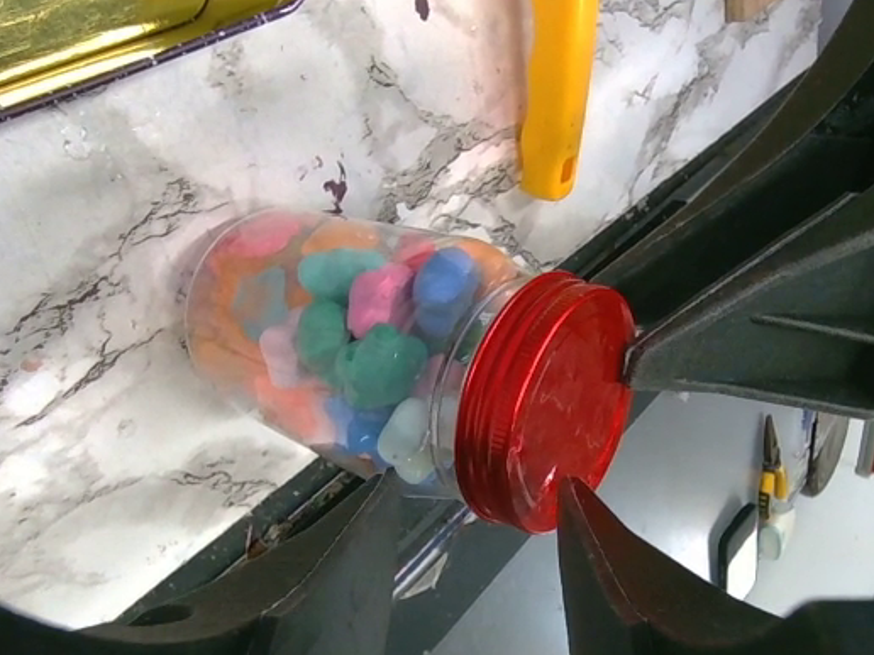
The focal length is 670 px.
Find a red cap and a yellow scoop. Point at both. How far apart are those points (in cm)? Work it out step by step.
Red cap: at (544, 405), depth ≈ 14.4 cm
Yellow scoop: at (559, 66), depth ≈ 27.9 cm
Offset across the image ≈ 14.4 cm
Depth offset = 27.9 - 14.4 = 13.5 cm
Total distance = sqrt(offset across the image^2 + depth offset^2) = sqrt(14.4^2 + 13.5^2) = 19.7 cm
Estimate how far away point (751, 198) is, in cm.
19.2
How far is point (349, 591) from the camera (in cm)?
10.4
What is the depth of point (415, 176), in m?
0.27
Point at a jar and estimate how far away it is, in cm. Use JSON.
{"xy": [397, 347], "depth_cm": 16.0}
